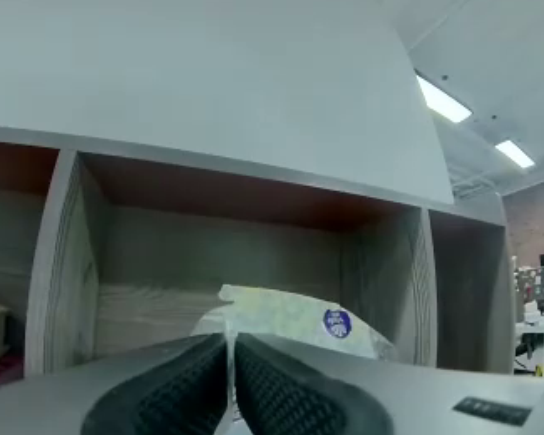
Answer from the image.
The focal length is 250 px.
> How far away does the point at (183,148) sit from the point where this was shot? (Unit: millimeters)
292 mm or so.
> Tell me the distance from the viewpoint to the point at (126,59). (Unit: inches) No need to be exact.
Maybe 11 in.
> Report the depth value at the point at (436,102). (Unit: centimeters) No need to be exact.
Looks like 212 cm.
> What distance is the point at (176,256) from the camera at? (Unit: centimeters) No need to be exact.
I'd say 26 cm.
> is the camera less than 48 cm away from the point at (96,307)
yes
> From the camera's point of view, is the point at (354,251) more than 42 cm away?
no
